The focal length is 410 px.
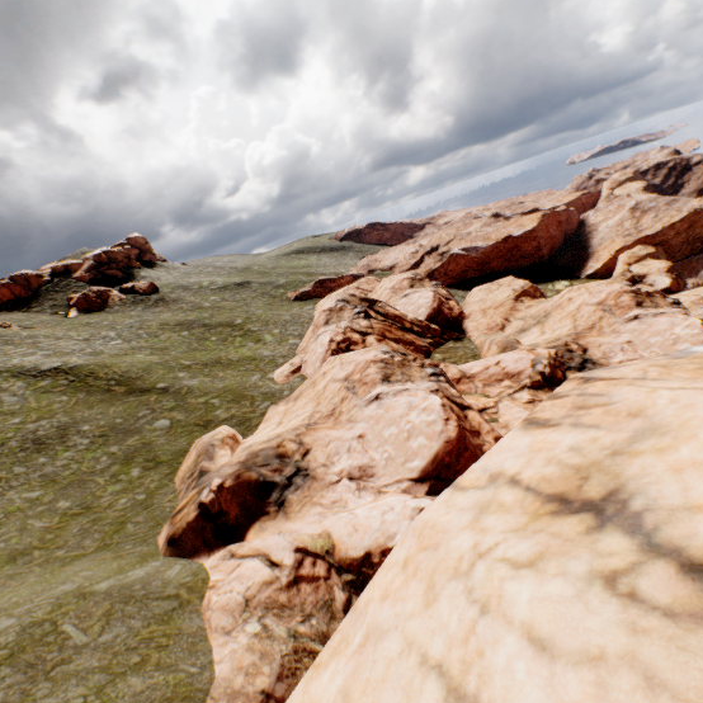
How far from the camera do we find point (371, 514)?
59.0ft

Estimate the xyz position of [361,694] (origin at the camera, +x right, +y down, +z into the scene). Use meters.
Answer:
(0.06, 2.33, 2.84)

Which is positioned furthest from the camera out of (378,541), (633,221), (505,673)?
(633,221)

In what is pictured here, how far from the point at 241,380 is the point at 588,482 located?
38051mm

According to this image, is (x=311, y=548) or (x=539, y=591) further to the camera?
(x=311, y=548)

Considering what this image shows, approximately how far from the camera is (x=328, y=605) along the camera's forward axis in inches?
612

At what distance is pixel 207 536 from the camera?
19477mm

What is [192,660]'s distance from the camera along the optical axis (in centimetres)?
1348

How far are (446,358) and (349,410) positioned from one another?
19.3 metres

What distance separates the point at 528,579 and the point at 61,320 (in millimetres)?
68996

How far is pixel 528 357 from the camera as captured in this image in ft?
119

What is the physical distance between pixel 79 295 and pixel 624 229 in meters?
92.4

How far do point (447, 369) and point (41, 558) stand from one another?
101ft

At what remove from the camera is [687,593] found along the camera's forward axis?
6.72ft

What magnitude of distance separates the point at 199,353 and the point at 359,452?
29.4 m

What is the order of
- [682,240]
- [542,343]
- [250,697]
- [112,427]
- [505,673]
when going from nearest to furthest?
[505,673], [250,697], [112,427], [542,343], [682,240]

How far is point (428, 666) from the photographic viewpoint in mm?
2612

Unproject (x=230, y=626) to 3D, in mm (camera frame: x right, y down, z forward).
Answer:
(-4307, 9705, 14584)

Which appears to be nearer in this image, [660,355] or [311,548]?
[660,355]

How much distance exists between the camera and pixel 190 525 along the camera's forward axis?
1948 centimetres

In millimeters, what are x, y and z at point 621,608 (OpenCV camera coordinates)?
(1370, 1306, 2130)

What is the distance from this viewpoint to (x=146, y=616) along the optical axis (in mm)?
14768
